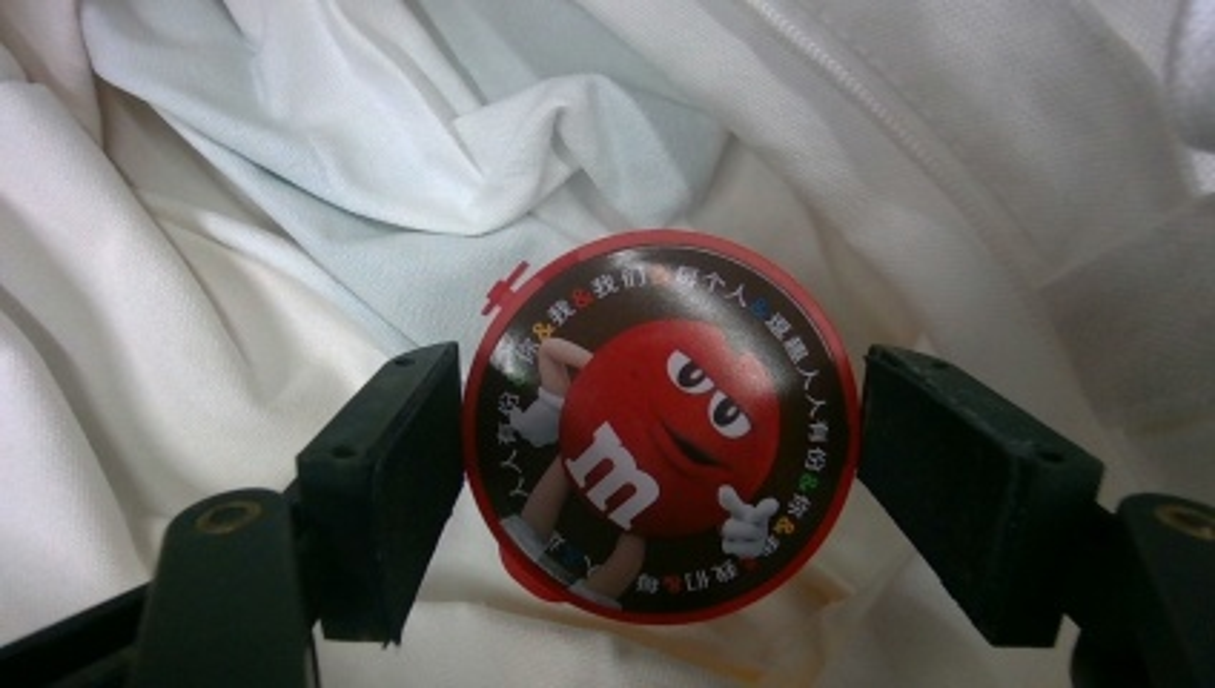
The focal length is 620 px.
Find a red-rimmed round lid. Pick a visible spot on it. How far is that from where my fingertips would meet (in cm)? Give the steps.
Where the fingertips would meet: pixel (655, 391), depth ≈ 11.2 cm
Red-rimmed round lid: pixel (660, 397), depth ≈ 9.6 cm
Ahead = object depth − fingertip depth = 9.6 − 11.2 = -1.6 cm
Right of the fingertips ≈ -0.1 cm
Down from the fingertips ≈ 0.0 cm
Distance = √(ahead² + right² + down²) = √((-1.6)² + (-0.1)² + 0.0²) = 1.6 cm
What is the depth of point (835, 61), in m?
0.112
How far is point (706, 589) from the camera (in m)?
0.100
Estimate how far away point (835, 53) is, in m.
0.111
